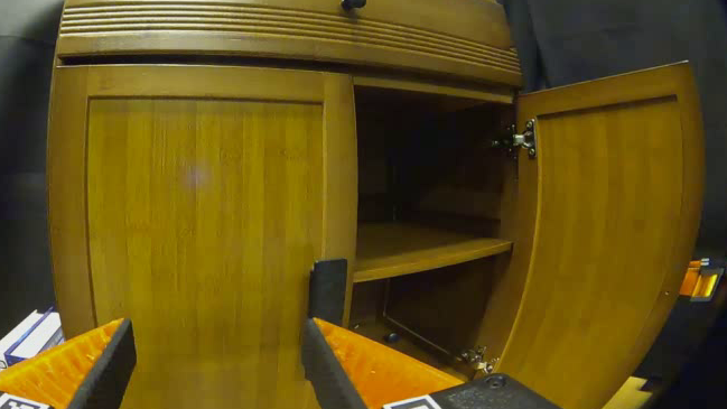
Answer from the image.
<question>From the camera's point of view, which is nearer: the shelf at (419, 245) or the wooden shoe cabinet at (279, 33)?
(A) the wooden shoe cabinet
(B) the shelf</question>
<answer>(A) the wooden shoe cabinet</answer>
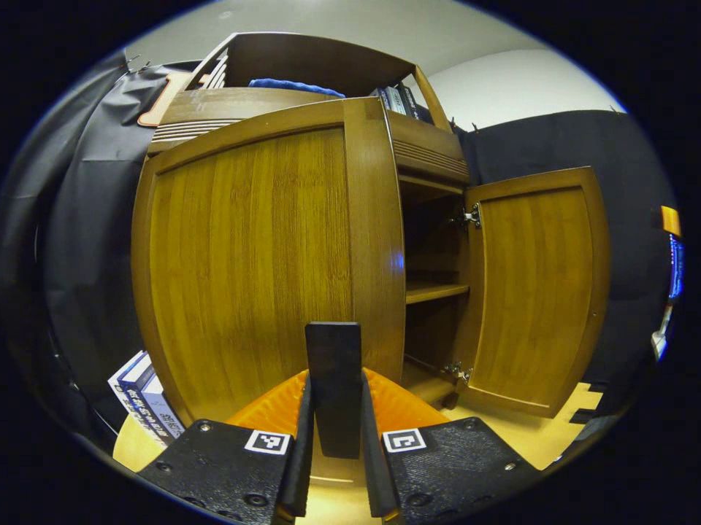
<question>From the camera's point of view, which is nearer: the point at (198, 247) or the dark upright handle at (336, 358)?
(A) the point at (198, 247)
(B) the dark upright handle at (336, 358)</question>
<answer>(B) the dark upright handle at (336, 358)</answer>
